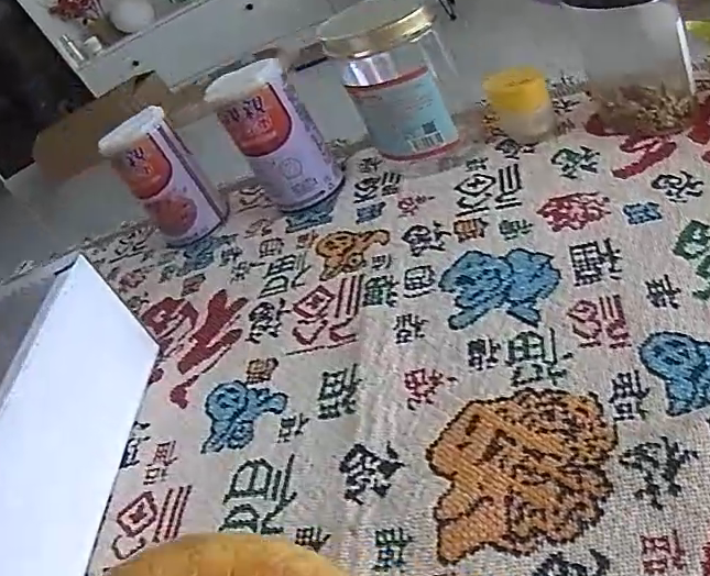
Determine whether point column 301, row 147 is positioned at a distance of less than 1000 millimetres from the camera.
(A) No
(B) Yes
B

Give me the direct distance from point column 89, row 133 to point column 665, row 572.
(A) 3030 millimetres
(B) 12553 millimetres
(C) 6167 millimetres
A

What is the direct line distance between point column 149, row 363 and point column 301, row 147?
(A) 96 millimetres
(B) 207 millimetres
(C) 444 millimetres
(D) 45 millimetres
B

Determine whether point column 102, row 121 is positioned at a distance of less than 6000 millimetres from the camera.
(A) No
(B) Yes
B

Distance of point column 666, row 308 from the lens?
(A) 628 millimetres
(B) 336 millimetres
B

what is distance of point column 665, row 572 to the camera
(A) 331 millimetres
(B) 164 millimetres
(C) 233 millimetres
(D) 470 millimetres
C

What's the range from the camera to point column 149, row 363?
(A) 222 millimetres
(B) 474 millimetres
(C) 324 millimetres
B

which one closer to camera, point column 89, row 133 or point column 51, row 514?
(A) point column 89, row 133
(B) point column 51, row 514
B

